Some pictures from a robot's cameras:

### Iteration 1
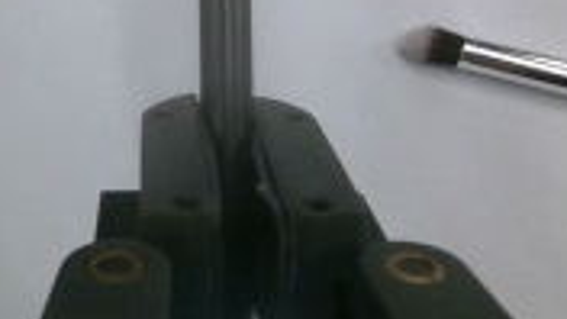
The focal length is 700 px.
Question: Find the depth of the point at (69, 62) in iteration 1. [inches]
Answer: 6.9 inches.

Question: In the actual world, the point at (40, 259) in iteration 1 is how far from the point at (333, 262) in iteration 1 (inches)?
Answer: 4.2 inches.


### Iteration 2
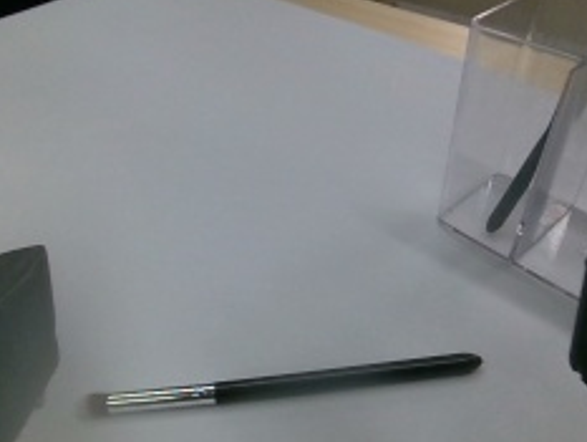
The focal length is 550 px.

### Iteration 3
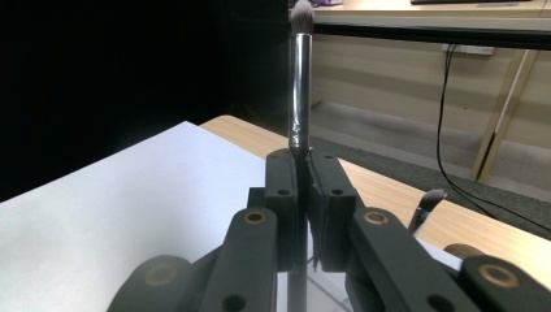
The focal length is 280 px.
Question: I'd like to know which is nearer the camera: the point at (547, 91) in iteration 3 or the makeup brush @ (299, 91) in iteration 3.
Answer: The makeup brush @ (299, 91) in iteration 3.

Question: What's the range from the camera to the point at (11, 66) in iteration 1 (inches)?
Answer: 6.9 inches.

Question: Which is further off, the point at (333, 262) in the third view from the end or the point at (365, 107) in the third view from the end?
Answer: The point at (365, 107) in the third view from the end.

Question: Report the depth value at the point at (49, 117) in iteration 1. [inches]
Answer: 6.8 inches.

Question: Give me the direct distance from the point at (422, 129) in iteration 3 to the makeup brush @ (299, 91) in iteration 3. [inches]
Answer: 67.9 inches.

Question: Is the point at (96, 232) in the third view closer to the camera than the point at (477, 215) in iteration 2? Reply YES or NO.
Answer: NO.

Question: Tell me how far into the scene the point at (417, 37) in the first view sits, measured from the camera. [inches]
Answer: 6.9 inches.

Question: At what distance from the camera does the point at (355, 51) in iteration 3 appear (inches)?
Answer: 55.2 inches.

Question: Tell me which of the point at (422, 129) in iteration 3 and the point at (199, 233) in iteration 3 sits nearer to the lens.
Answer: The point at (199, 233) in iteration 3.

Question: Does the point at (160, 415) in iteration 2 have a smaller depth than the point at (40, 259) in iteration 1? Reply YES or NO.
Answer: NO.

